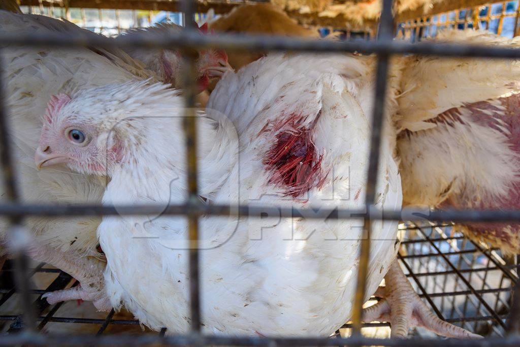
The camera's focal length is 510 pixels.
From where the picture was taken, the white broiler chicken located at (263, 170) is about 0.37 m away.
Of the two, the spot at pixel (502, 81) and the spot at pixel (410, 192), the one nearest the camera is the spot at pixel (502, 81).
The direct distance between the spot at pixel (502, 81) and the white broiler chicken located at (263, 170) works out to 0.22 m.
The picture puts the spot at pixel (15, 65) at a depth of 0.42 m.
As far as I can tell, the spot at pixel (35, 234) is 0.44 m from the camera.
